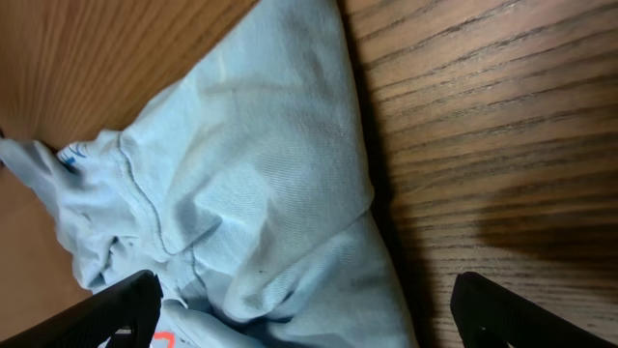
Must the jaws be moved left so they line up with the fabric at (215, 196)?
Answer:
Yes.
How far should I advance the hand so its fingertips are level with the fabric? Tell me briefly.
Answer:
0.053 meters more.
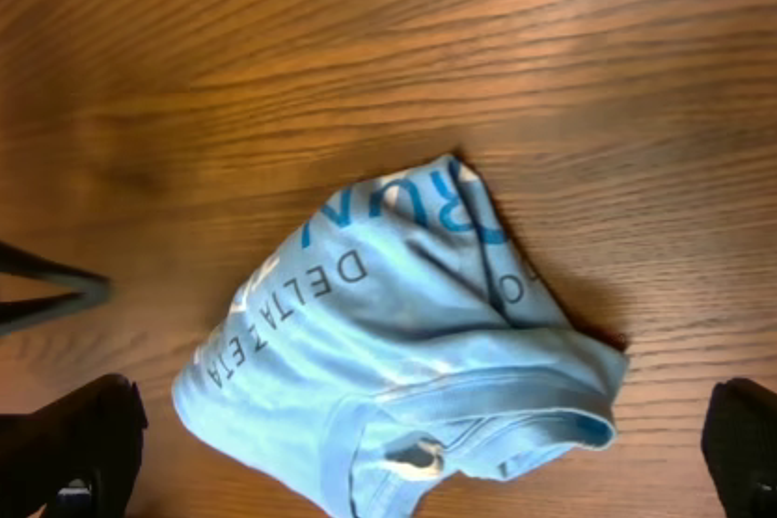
Must the jaws be moved left so they line up with the fabric at (394, 369)?
Answer:
Yes.
How far should I advance the hand so its fingertips are level with the fabric at (394, 369)? Tell me briefly.
Answer:
0.158 meters more.
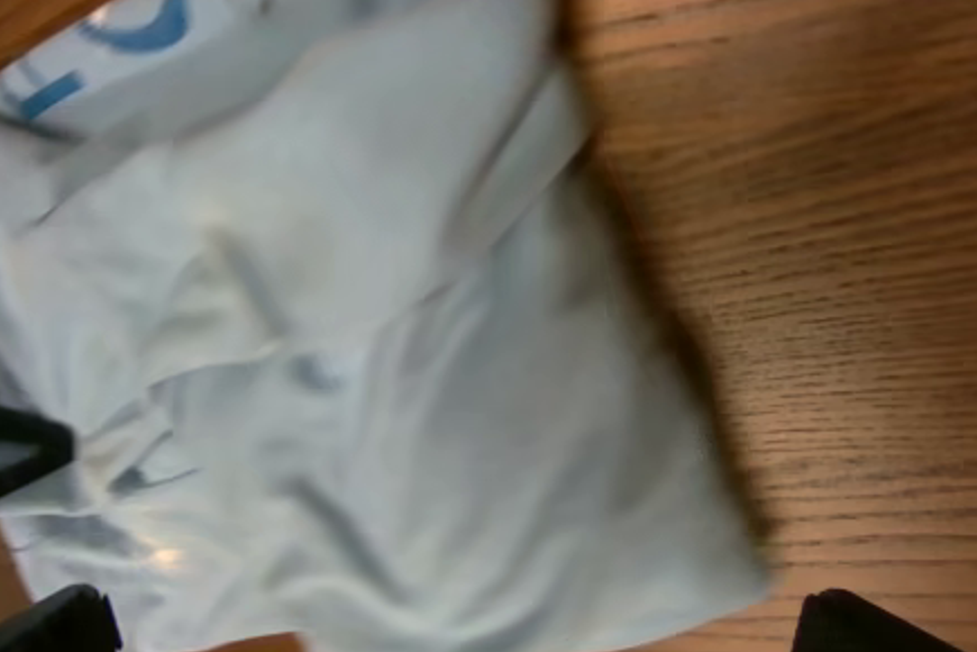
Must the jaws be moved left so they line up with the fabric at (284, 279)?
Answer:
Yes.
How far should I advance the hand so its fingertips are level with the fabric? Tell me briefly.
Answer:
0.148 meters more.
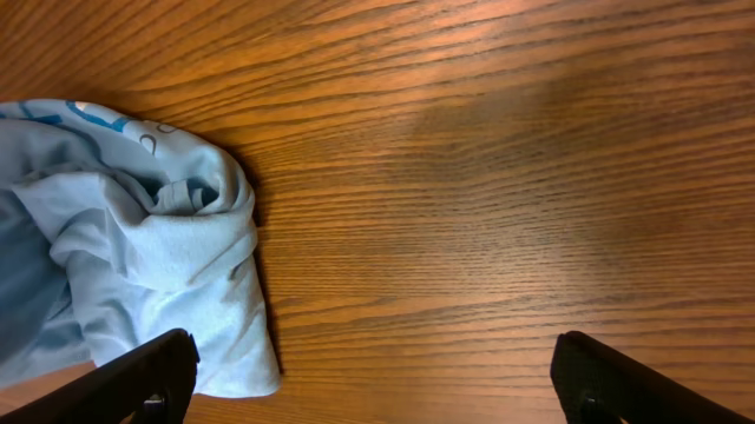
Must the jaws be moved left so they line up with the fabric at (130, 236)?
Answer:
Yes.
How far should I advance the hand so its fingertips are level with the fabric? Tell me briefly.
Answer:
0.126 meters more.
